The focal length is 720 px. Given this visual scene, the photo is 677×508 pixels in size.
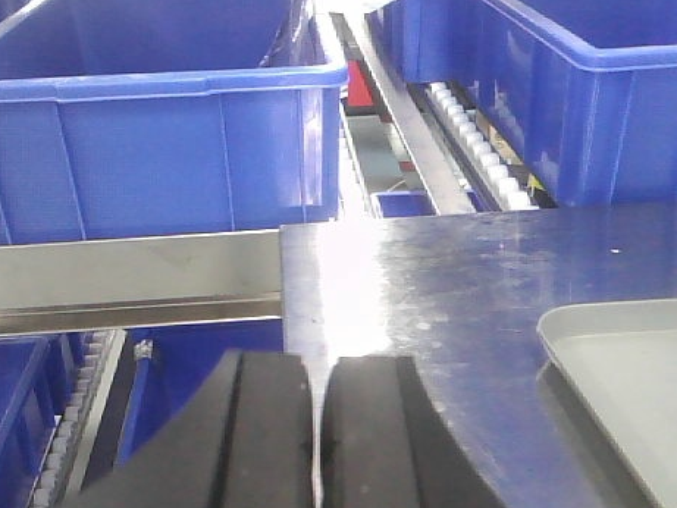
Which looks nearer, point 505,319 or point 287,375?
point 287,375

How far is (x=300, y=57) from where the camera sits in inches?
32.89

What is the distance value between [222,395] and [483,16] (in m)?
0.881

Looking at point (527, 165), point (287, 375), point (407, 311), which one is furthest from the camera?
point (527, 165)

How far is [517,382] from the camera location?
0.404m

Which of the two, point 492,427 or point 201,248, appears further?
point 201,248

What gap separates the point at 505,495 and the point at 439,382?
0.088 meters

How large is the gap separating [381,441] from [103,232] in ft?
1.970

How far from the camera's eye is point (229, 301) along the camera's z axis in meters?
0.691

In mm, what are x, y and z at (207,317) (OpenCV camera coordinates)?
(-126, 62, 699)

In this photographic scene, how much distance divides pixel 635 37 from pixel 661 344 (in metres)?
0.748

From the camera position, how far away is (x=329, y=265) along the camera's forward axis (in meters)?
0.553

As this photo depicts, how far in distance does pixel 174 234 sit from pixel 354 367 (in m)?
0.567

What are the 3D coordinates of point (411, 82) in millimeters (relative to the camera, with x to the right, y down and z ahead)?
(111, -258, 1099)

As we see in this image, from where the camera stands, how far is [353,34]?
125.9 centimetres

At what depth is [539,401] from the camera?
0.387 meters

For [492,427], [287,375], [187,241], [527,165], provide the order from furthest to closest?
[527,165] → [187,241] → [492,427] → [287,375]

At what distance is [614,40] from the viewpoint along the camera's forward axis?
1.043 meters

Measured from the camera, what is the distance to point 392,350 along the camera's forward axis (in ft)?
1.432

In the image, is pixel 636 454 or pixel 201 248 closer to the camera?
pixel 636 454

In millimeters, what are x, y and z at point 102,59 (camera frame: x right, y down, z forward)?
(-325, -268, 984)

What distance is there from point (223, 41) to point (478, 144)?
0.376 meters

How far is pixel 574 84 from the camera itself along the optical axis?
2.117ft
